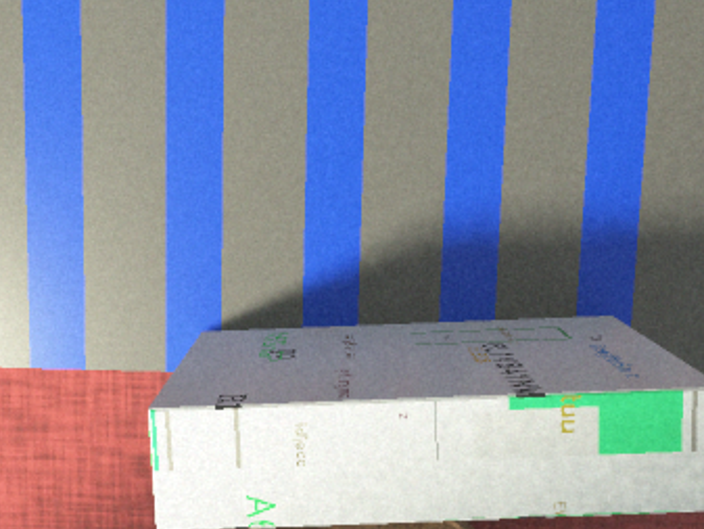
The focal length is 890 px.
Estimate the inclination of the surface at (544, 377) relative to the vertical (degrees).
0
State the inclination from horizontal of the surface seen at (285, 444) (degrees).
0
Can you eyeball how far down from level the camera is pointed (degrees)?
82
